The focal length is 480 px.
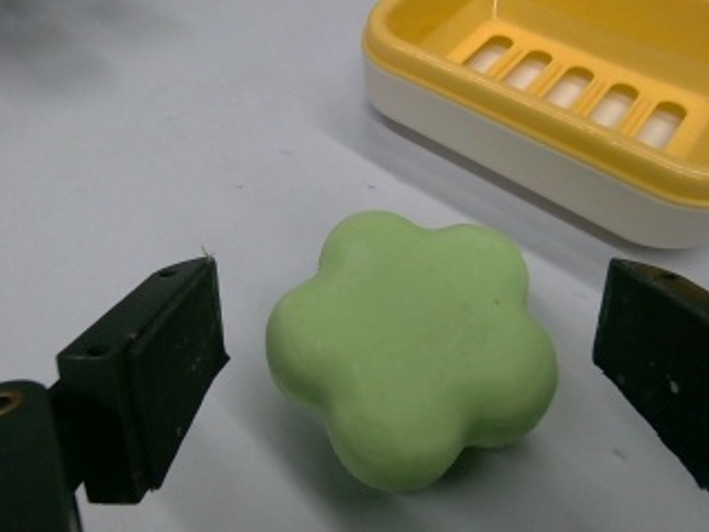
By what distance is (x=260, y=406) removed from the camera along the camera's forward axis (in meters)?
0.130

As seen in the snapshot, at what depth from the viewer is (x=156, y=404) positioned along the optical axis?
7.0cm

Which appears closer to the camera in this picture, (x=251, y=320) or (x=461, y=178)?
(x=251, y=320)

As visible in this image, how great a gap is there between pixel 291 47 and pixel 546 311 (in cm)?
15.9

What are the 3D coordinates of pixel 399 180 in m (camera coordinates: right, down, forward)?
(0.016, -0.030, 0.170)

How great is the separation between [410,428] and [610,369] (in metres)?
0.040

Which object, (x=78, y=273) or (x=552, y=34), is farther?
(x=552, y=34)

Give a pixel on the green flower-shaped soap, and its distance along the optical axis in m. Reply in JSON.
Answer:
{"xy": [413, 351], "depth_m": 0.098}

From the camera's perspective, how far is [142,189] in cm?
17.5

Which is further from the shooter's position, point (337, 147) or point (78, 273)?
point (337, 147)

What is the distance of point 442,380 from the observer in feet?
0.312

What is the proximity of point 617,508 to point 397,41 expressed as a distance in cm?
14.4

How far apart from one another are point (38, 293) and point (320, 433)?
0.101 metres

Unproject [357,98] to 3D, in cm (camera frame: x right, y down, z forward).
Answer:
(0.2, -6.8, 19.4)

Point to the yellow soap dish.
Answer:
[608,123]

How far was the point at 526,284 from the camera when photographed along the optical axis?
0.110 m

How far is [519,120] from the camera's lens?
137mm

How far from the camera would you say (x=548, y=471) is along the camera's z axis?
0.116 meters

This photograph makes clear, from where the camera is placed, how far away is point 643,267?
0.289 ft
